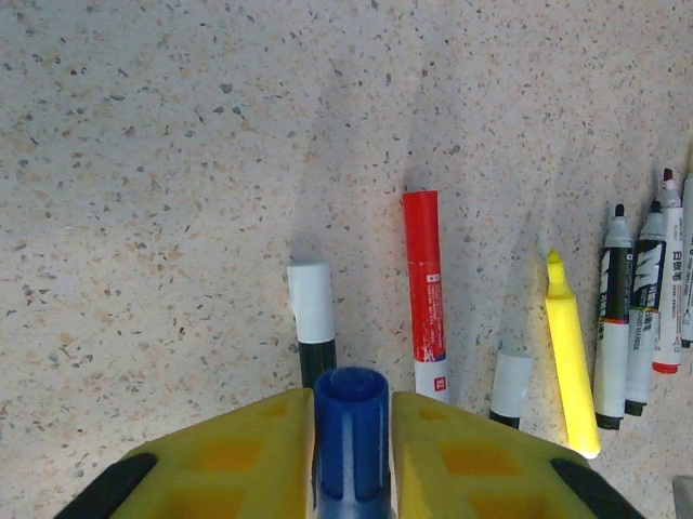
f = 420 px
Question: If a robot told to pick up whichever of the black cap seen at (x=633, y=408) or the blue cap seen at (x=352, y=395) is on the right grabbed the wrong one, which did it grab?
(A) the black cap
(B) the blue cap
Answer: (B) the blue cap

Question: If something were placed exactly halfway between the black cap seen at (x=633, y=408) and the blue cap seen at (x=352, y=395), would it appear to the left of the black cap seen at (x=633, y=408)?
(A) no
(B) yes
Answer: (B) yes

Question: A rangefinder aimed at the white cap seen at (x=309, y=276) accidentally measured the blue cap seen at (x=352, y=395) instead. Is the resulting reading for the white cap seen at (x=309, y=276) too high or too low?
(A) too high
(B) too low
Answer: (B) too low

Question: Suppose a sound pulse were emitted from the camera. Which would it hit sooner, the white cap seen at (x=309, y=276) or the blue cap seen at (x=352, y=395)?
(A) the blue cap
(B) the white cap
Answer: (A) the blue cap

Question: With a gradient filter shading the lower part of the frame, which of the white cap seen at (x=309, y=276) or the black cap seen at (x=633, y=408) receives heavier shading?
(A) the white cap
(B) the black cap
Answer: (B) the black cap

